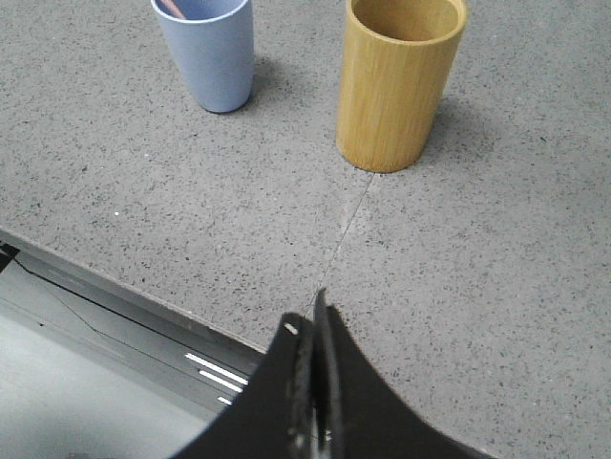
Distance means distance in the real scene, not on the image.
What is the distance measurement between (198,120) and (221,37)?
0.098 meters

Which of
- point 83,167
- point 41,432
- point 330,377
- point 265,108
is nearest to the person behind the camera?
point 330,377

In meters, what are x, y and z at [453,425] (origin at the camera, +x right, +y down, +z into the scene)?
(0.095, 0.129, 0.298)

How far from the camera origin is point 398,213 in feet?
1.261

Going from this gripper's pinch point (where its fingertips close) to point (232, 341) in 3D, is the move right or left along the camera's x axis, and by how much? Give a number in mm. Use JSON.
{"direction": "left", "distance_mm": 53}

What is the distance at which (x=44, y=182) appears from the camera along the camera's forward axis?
406 mm

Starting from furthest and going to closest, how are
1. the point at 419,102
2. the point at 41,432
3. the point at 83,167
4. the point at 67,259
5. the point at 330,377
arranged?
the point at 41,432
the point at 83,167
the point at 67,259
the point at 419,102
the point at 330,377

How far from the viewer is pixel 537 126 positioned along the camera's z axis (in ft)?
1.429

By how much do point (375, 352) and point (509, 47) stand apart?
1.191 feet

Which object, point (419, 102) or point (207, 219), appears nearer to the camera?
point (419, 102)

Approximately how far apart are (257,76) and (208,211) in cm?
16.6

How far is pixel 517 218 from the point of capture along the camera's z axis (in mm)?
381

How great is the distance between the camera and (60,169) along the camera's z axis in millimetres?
413

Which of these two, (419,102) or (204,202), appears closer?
(419,102)

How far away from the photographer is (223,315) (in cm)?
33.8

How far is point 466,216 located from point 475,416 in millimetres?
152

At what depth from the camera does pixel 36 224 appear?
383 mm

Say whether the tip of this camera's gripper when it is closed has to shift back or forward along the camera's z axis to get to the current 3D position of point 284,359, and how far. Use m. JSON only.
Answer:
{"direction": "back", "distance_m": 0.027}

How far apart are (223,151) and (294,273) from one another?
0.451 ft

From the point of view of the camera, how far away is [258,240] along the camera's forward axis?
0.372 m

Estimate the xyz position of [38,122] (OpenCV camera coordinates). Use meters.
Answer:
(-0.247, -0.089, 0.444)

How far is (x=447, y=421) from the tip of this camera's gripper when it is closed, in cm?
22.4

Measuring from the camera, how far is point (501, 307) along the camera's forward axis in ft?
1.115

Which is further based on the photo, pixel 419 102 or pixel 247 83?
pixel 247 83

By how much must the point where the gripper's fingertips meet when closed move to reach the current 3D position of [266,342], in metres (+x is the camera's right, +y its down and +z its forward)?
(-0.028, 0.054, 0.211)

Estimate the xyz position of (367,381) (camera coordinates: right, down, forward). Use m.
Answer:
(0.011, 0.028, 0.081)

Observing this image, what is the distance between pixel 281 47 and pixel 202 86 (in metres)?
0.126
